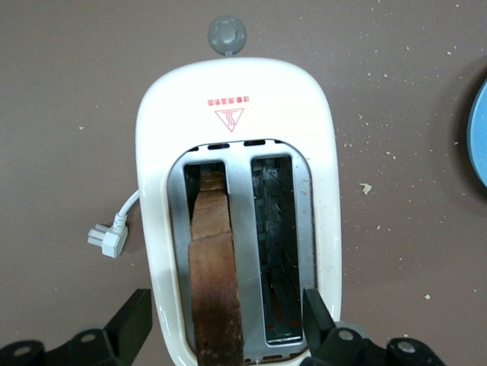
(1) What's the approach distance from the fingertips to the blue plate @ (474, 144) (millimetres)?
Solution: 174 mm
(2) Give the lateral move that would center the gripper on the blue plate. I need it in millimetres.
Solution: 267 mm right
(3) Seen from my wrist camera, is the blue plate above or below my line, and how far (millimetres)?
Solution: 94 mm up
